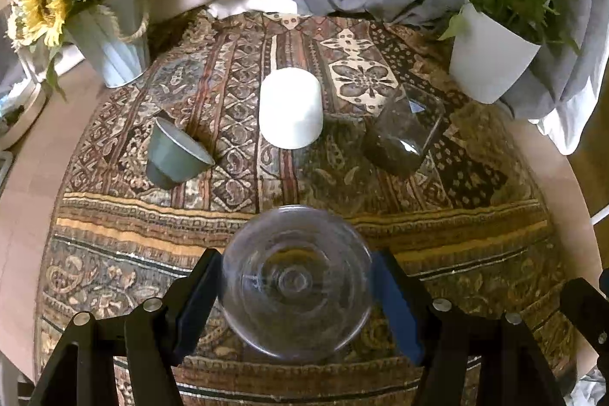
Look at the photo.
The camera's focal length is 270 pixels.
Which vertical direction in the frame gets the white plant pot at (x=490, y=57) over to the patterned cloth at (x=466, y=225)?
=> down
To get to the patterned cloth at (x=466, y=225), must the white cup move right or left in the picture?
=> right
Is the white cup narrow enough to be grasped by fingers that can open only to 85mm? Reply YES or NO.
=> YES
Tell me: right or left, which way does the white plant pot at (x=490, y=57) have to move to be centred across the width of the photo?
=> left
